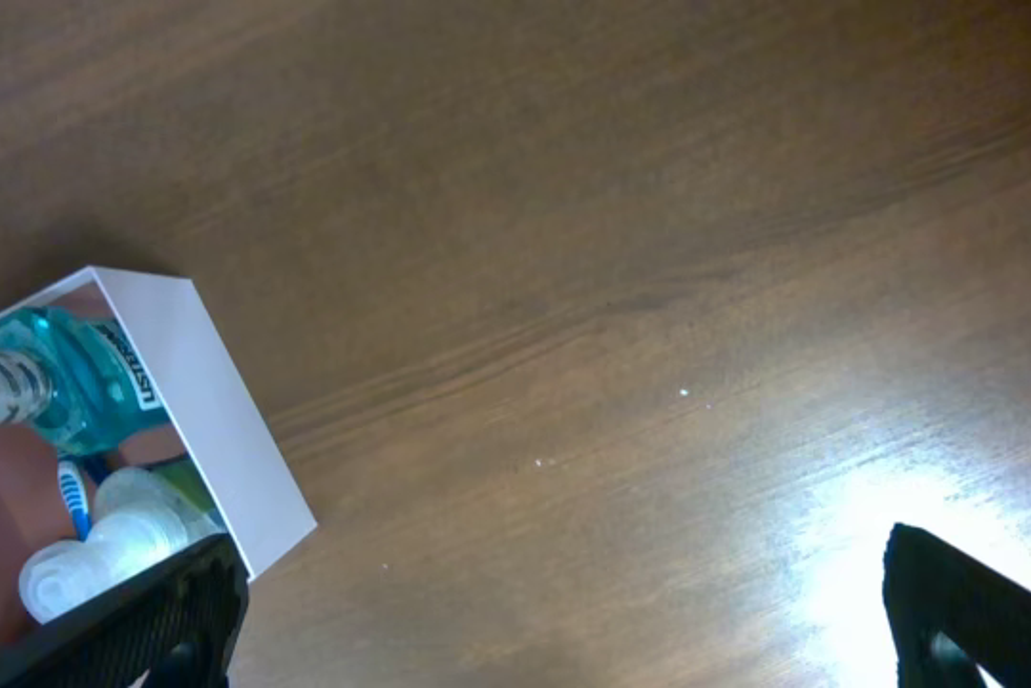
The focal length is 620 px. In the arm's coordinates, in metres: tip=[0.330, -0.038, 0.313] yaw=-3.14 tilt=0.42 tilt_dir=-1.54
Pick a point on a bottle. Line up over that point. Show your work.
Bottle: pixel (56, 379)
Spot straight below the gripper: (547, 390)
Error right in the picture ≈ -0.227 m
Error up in the picture ≈ 0.014 m
Picture right, in the arm's axes = (cos(yaw), sin(yaw)) = (cos(-3.14), sin(-3.14)) = (-1.000, -0.002)
Picture up, in the arm's axes = (-sin(yaw), cos(yaw)) = (0.002, -1.000)
Move = error right × picture right + error up × picture up = -0.227 × (-1.000, -0.002) + 0.014 × (0.002, -1.000) = (0.227, -0.014) m
New position = tip + move = (0.330, -0.038) + (0.227, -0.014) = (0.557, -0.052) m
Length of the move = √(0.227² + (-0.014)²) = 0.227 m
Lined up before the move (within 0.02 m)? 0.227 ≥ 0.02, so no
